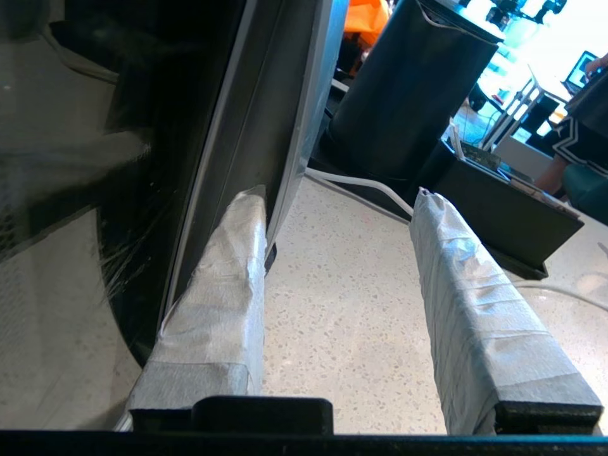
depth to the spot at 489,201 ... 455 mm
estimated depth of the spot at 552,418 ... 68 mm
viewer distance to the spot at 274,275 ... 359 mm
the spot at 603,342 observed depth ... 460 mm
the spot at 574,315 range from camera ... 477 mm
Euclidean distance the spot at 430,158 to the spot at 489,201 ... 83 mm
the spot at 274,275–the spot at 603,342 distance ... 394 mm
